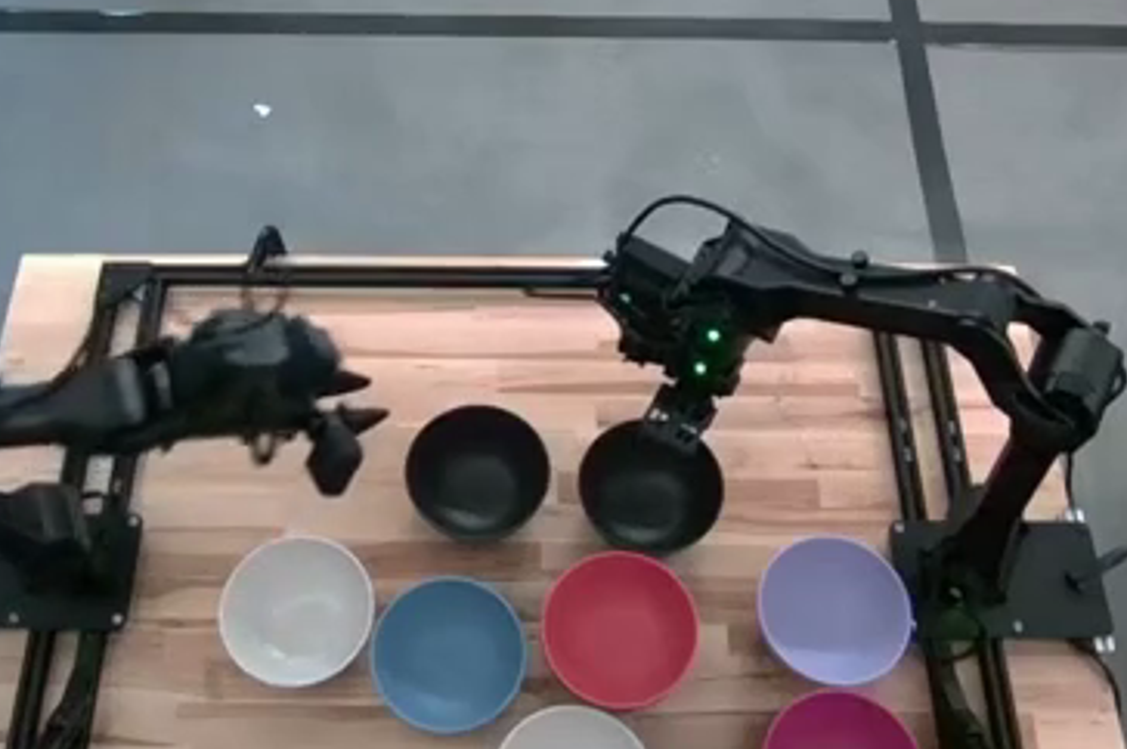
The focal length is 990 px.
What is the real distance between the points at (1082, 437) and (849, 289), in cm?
19.2
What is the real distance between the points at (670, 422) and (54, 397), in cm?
52.7
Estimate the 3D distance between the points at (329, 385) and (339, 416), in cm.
7.3
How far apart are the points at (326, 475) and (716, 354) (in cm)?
36.1
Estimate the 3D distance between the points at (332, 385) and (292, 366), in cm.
10.5
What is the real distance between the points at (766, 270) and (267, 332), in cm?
40.0
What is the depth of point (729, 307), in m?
0.786
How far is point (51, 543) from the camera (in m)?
0.895
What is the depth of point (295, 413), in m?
0.887
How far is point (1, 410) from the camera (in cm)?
73.3
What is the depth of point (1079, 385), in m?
0.682
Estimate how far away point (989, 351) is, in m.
0.693
